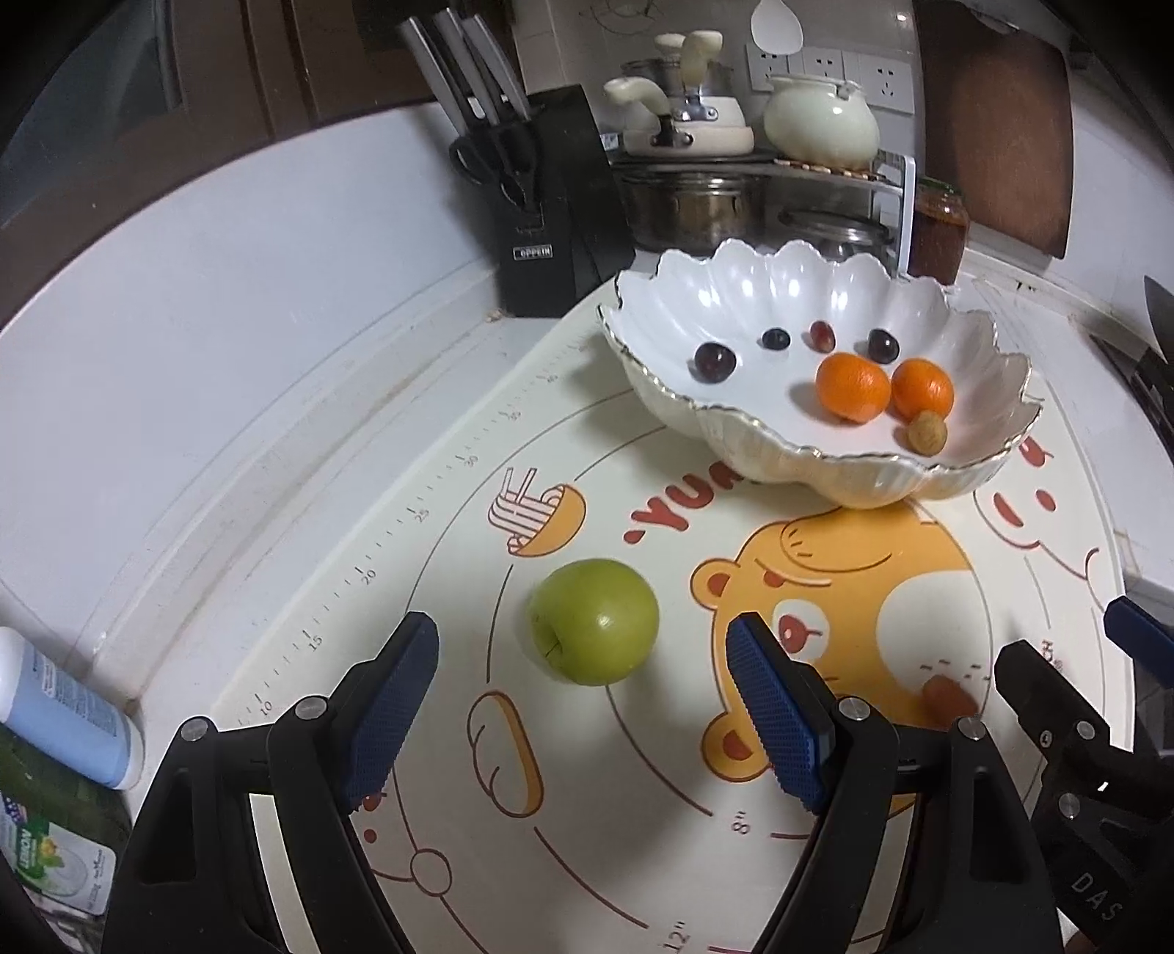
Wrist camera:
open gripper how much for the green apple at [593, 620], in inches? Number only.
1.9
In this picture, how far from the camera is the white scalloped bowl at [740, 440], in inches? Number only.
6.8
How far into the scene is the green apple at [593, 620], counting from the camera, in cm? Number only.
14.9
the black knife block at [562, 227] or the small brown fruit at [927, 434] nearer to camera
small brown fruit
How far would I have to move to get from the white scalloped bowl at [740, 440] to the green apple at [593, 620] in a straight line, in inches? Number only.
3.6
